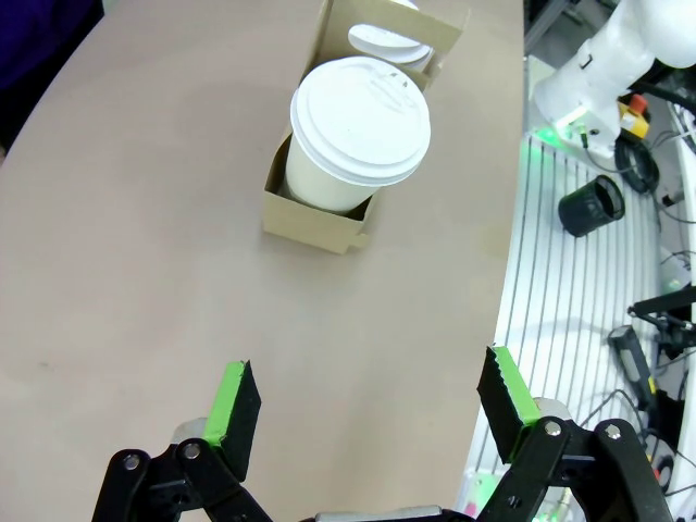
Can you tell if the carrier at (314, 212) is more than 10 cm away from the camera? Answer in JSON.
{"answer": true}
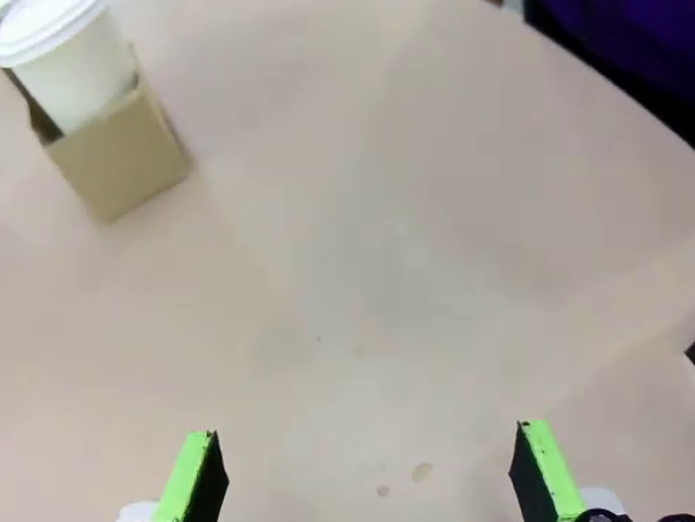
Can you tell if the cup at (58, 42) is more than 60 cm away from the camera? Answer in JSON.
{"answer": false}
